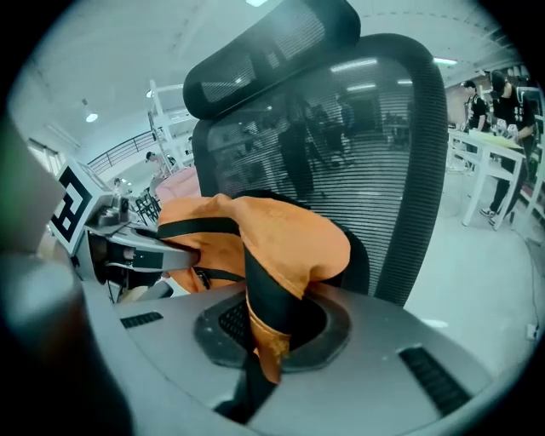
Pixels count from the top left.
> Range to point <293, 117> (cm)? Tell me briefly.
The depth is 18.3 cm.
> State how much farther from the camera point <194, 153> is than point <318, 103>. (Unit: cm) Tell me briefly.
About 15.9 cm further away.
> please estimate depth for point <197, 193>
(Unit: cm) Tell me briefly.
Around 126.4 cm.
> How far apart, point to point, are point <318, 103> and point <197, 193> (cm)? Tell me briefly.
It's about 144.5 cm.
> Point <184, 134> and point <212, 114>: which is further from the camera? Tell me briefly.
Point <184, 134>, it's more distant.
